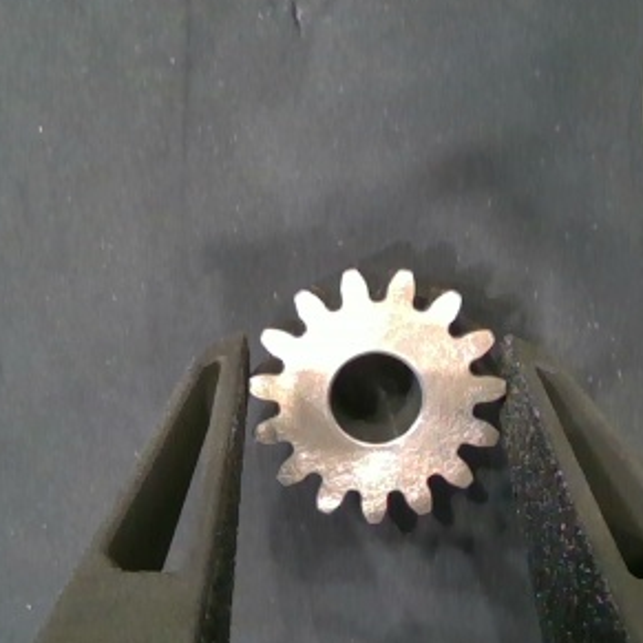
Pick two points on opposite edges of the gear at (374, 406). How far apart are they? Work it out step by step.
Physical size ~ 3.9 cm
Edge pixels: (355, 491), (405, 271)
Size in pixels = sqrt((405 - 355)**2 + (491 - 271)**2) = 226 px
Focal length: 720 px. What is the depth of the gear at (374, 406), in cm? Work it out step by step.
Distance from the camera = focal length * physical size / size in pixels = 720 * 3.9 / 226 = 12.4 cm
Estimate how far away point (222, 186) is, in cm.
13.5
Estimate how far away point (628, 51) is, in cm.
12.9
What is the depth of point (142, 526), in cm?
8.6
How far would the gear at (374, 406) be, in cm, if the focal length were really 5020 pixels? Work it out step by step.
Distance from the camera = focal length * physical size / size in pixels = 5020 * 3.9 / 226 = 86.6 cm
